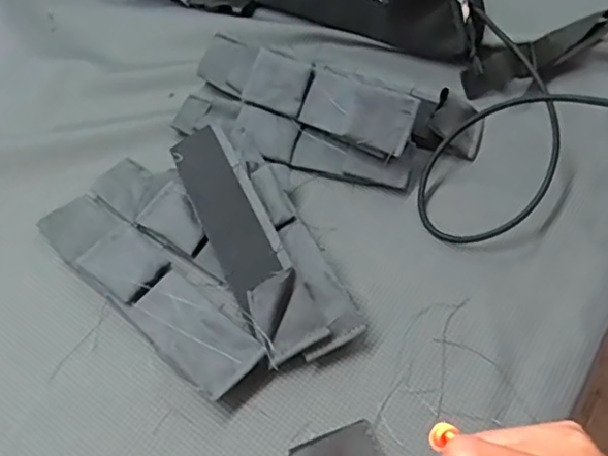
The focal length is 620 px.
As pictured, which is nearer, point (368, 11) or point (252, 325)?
point (252, 325)

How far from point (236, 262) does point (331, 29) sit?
0.306 metres

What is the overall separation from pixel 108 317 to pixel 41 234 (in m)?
0.091

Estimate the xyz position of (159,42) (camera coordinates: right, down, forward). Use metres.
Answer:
(-0.139, -0.178, 0.600)

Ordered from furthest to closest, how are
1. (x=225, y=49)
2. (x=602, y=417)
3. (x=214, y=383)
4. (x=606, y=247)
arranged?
(x=602, y=417), (x=225, y=49), (x=606, y=247), (x=214, y=383)

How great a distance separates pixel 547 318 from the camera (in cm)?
45.0

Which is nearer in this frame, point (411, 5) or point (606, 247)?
point (606, 247)

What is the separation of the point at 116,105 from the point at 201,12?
0.147 metres

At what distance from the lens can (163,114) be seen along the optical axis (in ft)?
1.794

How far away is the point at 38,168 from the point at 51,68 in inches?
4.93

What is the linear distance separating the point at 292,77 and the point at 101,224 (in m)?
0.199

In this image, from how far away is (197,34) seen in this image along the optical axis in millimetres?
597

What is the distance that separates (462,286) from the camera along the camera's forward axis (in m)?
0.458

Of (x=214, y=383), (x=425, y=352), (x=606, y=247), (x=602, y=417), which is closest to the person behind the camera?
(x=214, y=383)

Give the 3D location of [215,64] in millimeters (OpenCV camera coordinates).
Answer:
(-80, -148, 562)

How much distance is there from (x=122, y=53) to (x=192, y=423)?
1.211 feet

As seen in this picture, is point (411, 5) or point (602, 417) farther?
point (602, 417)

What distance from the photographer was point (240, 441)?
0.386 metres

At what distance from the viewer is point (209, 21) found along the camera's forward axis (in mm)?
614

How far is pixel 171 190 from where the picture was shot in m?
0.477

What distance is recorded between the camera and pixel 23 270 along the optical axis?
0.447 m

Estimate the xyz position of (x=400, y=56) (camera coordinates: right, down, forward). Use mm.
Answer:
(94, -168, 611)

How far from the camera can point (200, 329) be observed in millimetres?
410
